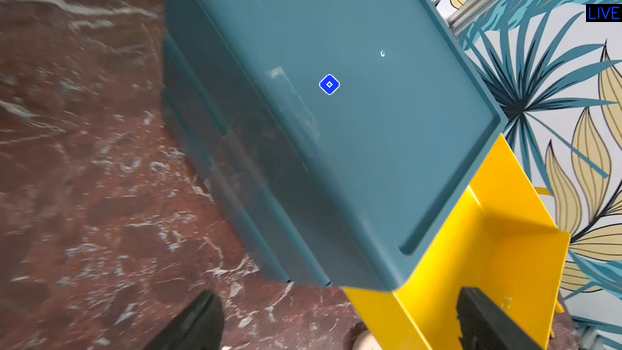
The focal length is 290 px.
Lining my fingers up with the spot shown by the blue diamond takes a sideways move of 0.6 cm to the left.
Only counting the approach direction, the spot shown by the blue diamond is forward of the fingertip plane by 9.8 cm.
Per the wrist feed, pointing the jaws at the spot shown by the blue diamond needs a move up.
